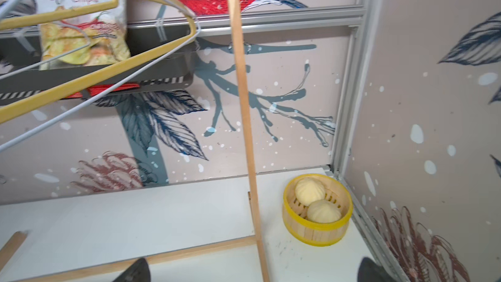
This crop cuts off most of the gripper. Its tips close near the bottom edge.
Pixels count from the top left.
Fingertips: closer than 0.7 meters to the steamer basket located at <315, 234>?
yep
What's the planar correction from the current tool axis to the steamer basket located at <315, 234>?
right 0.138 meters, down 0.273 meters
